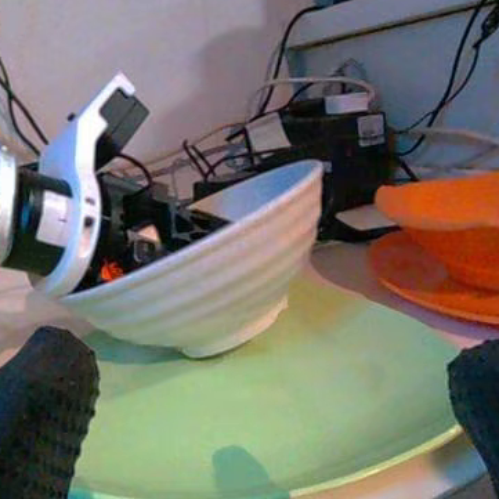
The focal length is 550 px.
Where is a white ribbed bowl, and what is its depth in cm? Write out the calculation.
Location: (203, 300)
Edge pixels: (126, 339), (320, 204)
Size in the image = sqrt((320 - 126)**2 + (339 - 204)**2) = 236 px
True size ~ 11.9 cm
Depth = focal length * true size / size in the image = 550 * 11.9 / 236 = 27.7 cm
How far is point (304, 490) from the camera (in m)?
0.185
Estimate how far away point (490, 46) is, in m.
0.530
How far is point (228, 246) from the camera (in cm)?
24.2
